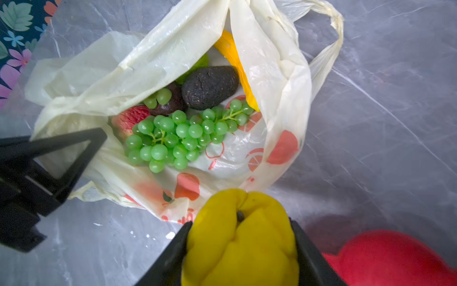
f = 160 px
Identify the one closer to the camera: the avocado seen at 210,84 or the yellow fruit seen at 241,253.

yellow fruit

